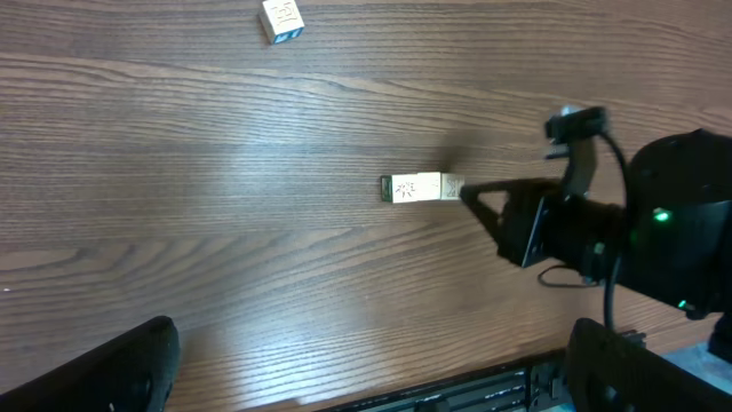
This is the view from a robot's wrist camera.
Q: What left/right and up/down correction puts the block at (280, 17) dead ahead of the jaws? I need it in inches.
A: 3.1 to the left, 3.1 up
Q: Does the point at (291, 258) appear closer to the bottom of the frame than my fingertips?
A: no
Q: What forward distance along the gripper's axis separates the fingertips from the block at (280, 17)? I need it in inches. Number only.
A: 12.1
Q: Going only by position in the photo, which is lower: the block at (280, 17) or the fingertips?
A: the fingertips
